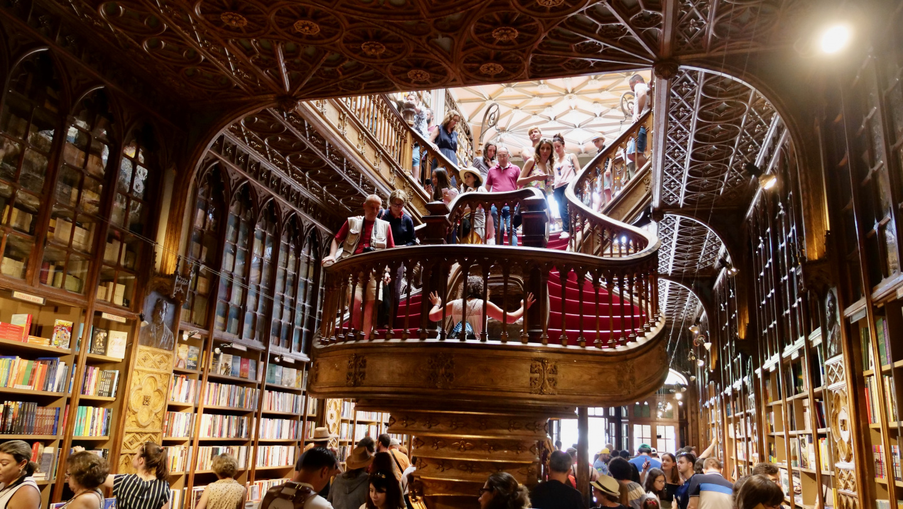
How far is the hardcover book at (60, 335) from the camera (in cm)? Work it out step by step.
Edges: (64, 320), (59, 347)
Actual size ≈ 21.7 cm
Size in the image = √((64 - 59)² + (347 - 320)²) = 27 px
Focal length ≈ 620 px
Distance from the camera = focal length · actual size / size in the image = 620 · 21.7 / 27 = 498.3 cm
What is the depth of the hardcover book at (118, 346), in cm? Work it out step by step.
Edges: (118, 330), (115, 357)
Actual size ≈ 23.4 cm
Size in the image = √((118 - 115)² + (357 - 330)²) = 27 px
Distance from the camera = focal length · actual size / size in the image = 620 · 23.4 / 27 = 537.3 cm
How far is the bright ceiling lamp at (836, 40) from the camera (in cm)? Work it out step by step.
Edges: (820, 39), (849, 38)
Actual size ≈ 16.7 cm
Size in the image = √((849 - 820)² + (39 - 38)²) = 29 px
Distance from the camera = focal length · actual size / size in the image = 620 · 16.7 / 29 = 357.0 cm
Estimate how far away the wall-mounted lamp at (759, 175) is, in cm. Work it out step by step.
Edges: (744, 168), (775, 184)
Actual size ≈ 28.1 cm
Size in the image = √((775 - 744)² + (184 - 168)²) = 35 px
Distance from the camera = focal length · actual size / size in the image = 620 · 28.1 / 35 = 497.8 cm
